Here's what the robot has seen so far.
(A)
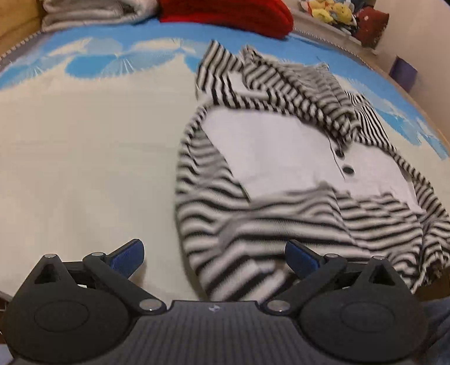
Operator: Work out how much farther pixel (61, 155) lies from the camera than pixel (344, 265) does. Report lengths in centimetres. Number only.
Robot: 14.1
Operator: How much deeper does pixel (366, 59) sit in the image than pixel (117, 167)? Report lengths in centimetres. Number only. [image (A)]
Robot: 99.6
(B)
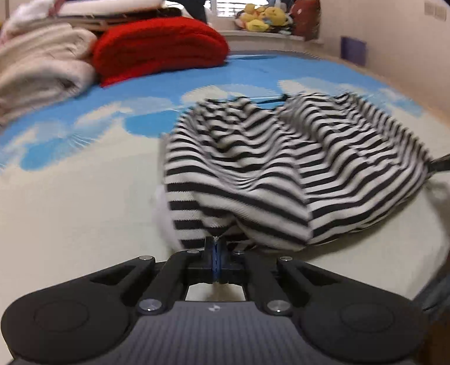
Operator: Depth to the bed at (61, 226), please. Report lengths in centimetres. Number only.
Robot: 21.9
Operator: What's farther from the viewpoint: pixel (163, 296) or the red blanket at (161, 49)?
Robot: red blanket at (161, 49)
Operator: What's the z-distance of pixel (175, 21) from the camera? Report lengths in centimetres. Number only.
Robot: 70.0
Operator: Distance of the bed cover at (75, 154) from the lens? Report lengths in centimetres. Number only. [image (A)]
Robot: 22.9
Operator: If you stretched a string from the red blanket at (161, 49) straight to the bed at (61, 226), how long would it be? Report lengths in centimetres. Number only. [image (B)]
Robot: 78.7
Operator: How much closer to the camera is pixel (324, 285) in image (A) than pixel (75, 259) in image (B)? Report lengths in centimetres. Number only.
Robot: 11.8
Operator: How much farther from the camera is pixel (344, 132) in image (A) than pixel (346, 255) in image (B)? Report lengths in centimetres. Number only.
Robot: 13.5
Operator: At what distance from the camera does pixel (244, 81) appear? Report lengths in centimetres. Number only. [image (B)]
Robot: 66.4
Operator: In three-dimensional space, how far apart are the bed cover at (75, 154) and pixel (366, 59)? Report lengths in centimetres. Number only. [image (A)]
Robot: 187.5
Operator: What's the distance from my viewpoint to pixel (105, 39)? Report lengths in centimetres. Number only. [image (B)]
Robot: 63.7
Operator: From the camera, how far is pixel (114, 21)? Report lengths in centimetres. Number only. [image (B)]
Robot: 65.7
